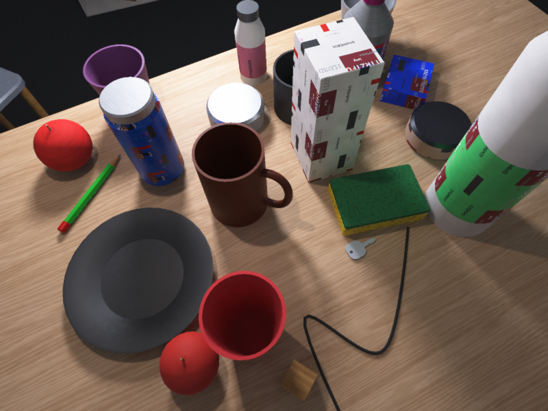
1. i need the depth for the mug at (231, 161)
49 cm
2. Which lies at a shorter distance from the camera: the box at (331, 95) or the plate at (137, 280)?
the box
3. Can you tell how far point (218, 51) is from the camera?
188 cm
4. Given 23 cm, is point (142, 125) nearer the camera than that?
nope
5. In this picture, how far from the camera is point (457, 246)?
47 cm
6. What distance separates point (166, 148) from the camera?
46 cm
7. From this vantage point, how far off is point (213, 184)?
40 cm
